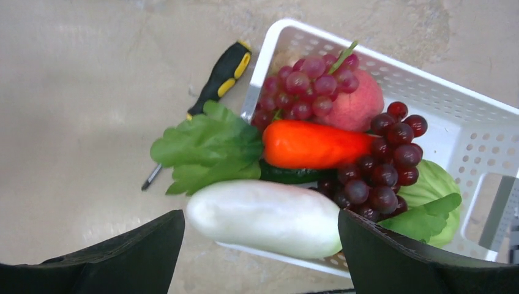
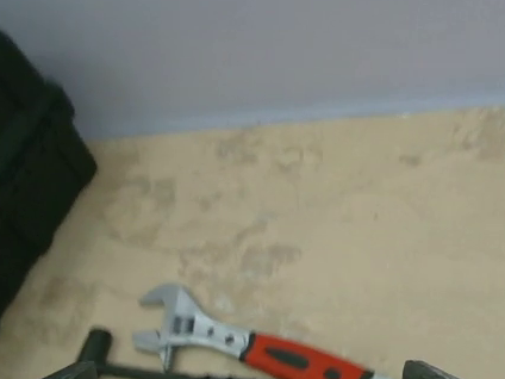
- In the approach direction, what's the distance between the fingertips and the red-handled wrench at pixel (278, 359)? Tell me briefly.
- 0.168 meters more.
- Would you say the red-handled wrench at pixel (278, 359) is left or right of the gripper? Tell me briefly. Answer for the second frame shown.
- Right!
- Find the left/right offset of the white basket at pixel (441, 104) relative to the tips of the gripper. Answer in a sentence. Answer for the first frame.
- It comes to 0.201 meters right.
